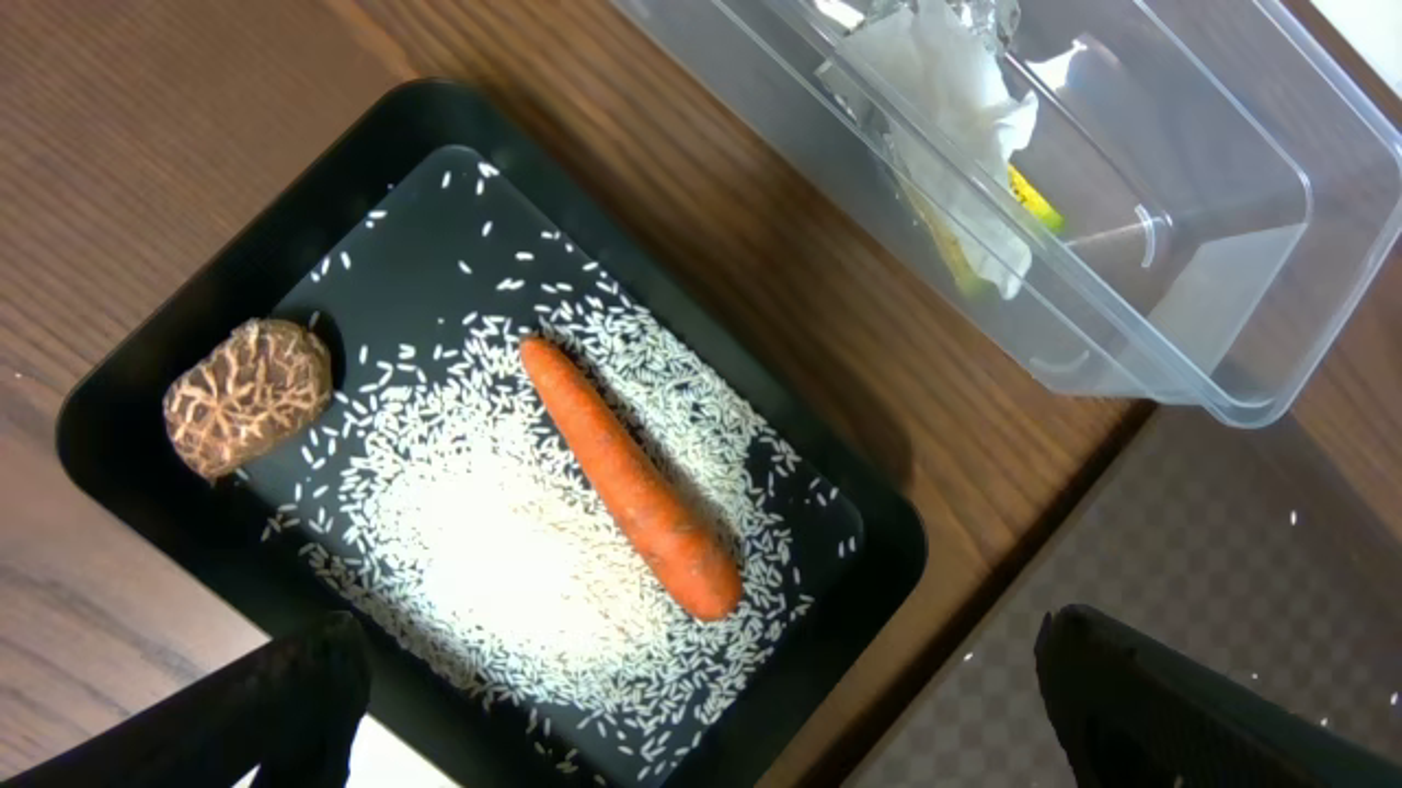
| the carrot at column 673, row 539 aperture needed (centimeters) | 2.3 |
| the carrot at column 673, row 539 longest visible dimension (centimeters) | 13.6 |
